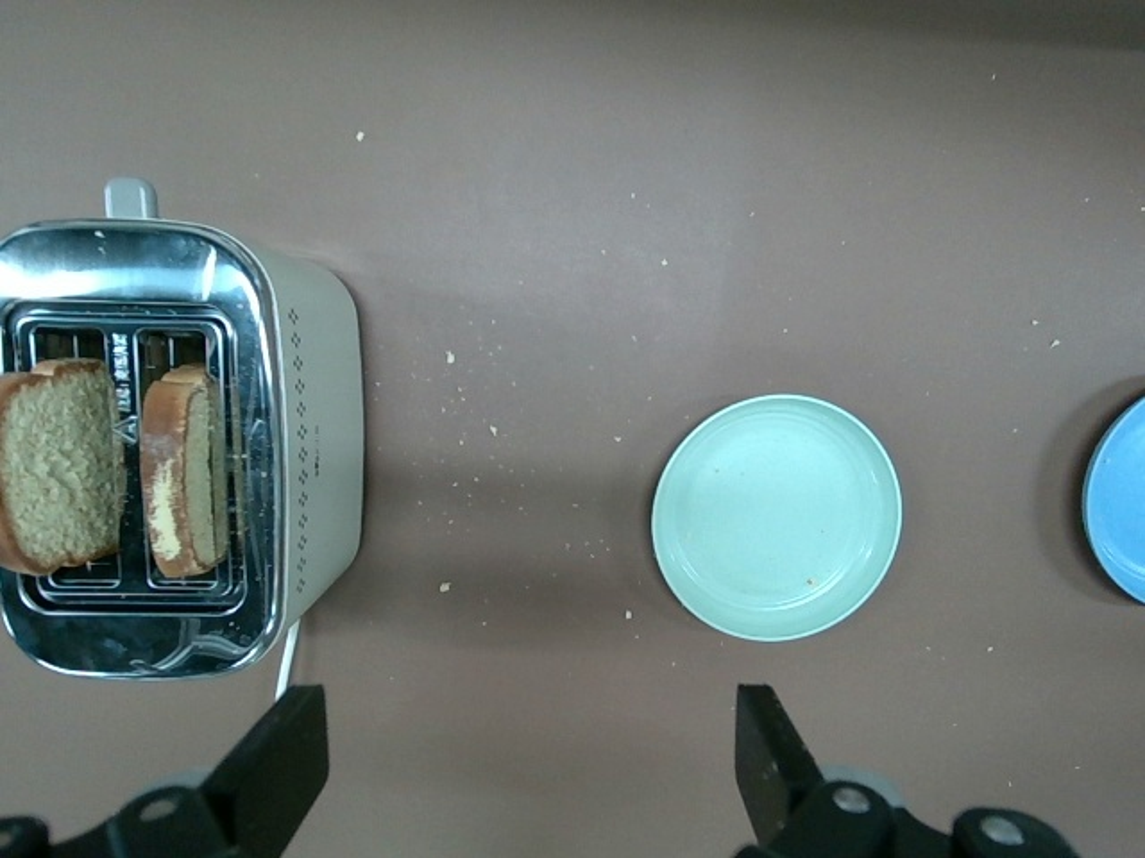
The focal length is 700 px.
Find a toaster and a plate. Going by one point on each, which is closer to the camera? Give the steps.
Toaster: pixel (145, 294), depth ≈ 34.9 cm
Plate: pixel (777, 508), depth ≈ 55.6 cm
Depths: 34.9 < 55.6
Closer to the camera: toaster
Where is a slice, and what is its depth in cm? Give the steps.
Position in the image: (61, 451)
Edges: (62, 360), (62, 565)
Apparent size = 565 - 360 = 205 px
Physical size ≈ 10.5 cm
Distance from the camera = focal length · physical size / apparent size = 700 · 10.5 / 205 = 35.9 cm
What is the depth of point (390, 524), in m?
0.55
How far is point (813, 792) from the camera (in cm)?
11.0
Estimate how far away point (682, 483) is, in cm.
54.9
